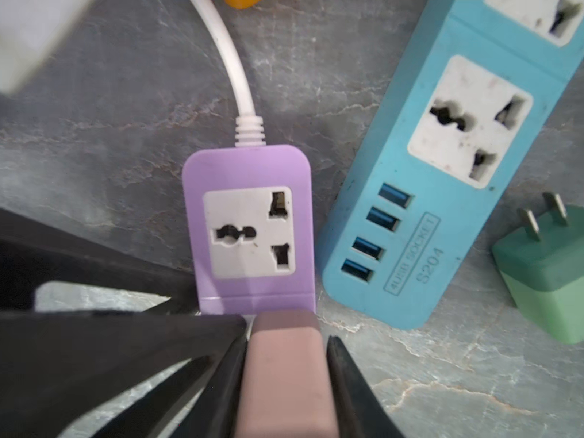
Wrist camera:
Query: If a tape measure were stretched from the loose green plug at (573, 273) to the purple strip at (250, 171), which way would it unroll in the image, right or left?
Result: left
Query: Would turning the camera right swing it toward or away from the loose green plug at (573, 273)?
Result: toward
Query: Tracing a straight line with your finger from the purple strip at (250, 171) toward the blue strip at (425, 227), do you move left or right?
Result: right
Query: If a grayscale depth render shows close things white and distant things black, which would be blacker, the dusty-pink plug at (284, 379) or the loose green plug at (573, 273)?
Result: the loose green plug
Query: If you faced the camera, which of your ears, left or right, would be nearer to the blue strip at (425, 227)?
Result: left
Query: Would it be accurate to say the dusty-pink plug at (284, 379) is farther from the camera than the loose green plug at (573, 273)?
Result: no
